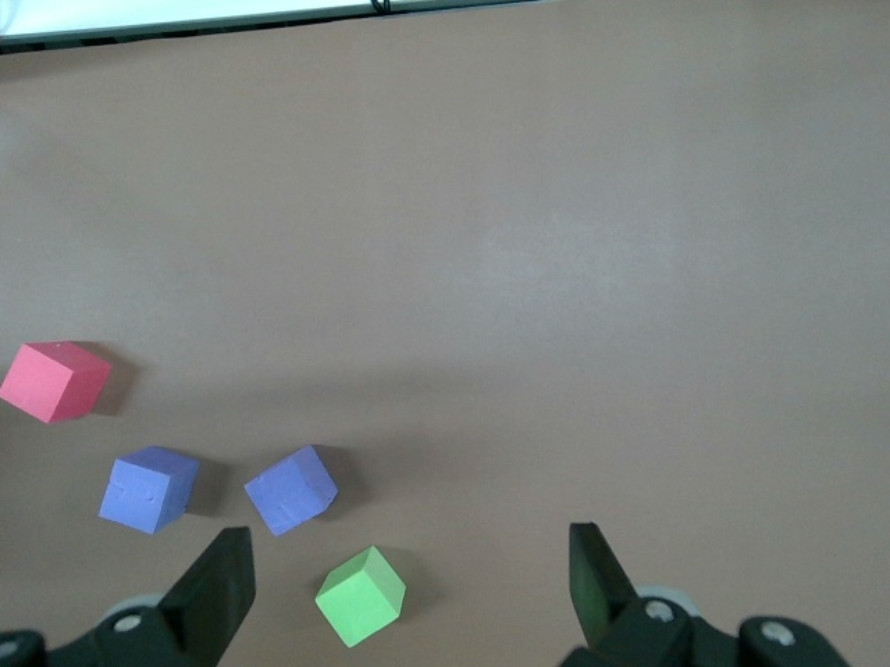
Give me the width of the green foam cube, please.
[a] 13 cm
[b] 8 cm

[b] 8 cm

